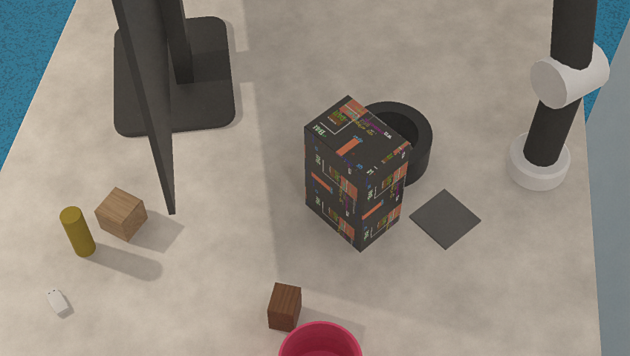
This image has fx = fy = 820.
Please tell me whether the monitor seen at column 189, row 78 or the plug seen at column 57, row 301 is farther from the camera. monitor
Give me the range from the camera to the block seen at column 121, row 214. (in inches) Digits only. 40.1
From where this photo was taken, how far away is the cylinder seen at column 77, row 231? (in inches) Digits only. 38.8
